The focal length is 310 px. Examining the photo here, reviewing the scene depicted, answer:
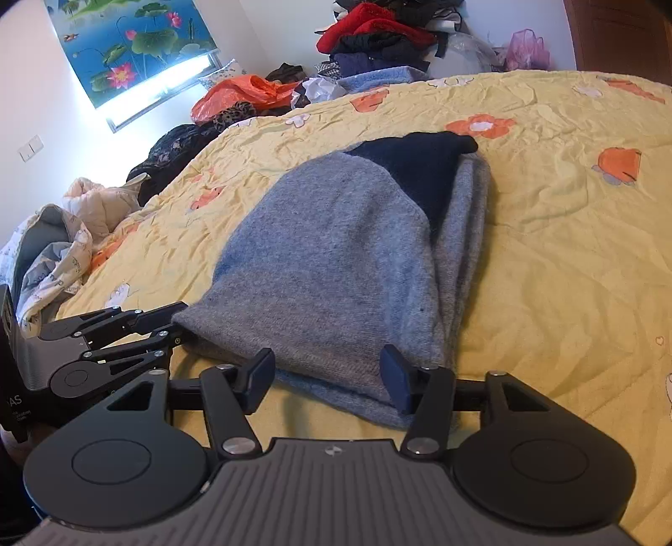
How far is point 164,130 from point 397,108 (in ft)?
6.98

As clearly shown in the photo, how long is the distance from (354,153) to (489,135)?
0.546ft

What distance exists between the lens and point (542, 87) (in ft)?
1.23

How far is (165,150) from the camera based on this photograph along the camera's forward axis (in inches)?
37.81

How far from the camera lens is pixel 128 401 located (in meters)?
0.07

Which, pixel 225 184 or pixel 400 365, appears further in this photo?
pixel 225 184

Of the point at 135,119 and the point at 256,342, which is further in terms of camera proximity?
the point at 135,119

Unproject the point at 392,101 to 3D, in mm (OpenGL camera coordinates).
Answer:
(116, 344, -522)

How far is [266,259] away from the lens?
22.4cm

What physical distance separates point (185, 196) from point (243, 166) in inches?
4.91

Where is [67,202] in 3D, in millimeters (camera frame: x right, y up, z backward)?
(-750, 223, -630)

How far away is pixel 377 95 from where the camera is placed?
0.59m

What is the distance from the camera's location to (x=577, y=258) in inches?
5.96

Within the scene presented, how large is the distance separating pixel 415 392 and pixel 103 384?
0.17m

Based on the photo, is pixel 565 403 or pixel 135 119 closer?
pixel 565 403

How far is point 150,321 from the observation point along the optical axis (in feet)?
0.73

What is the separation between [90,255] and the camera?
59.2 cm
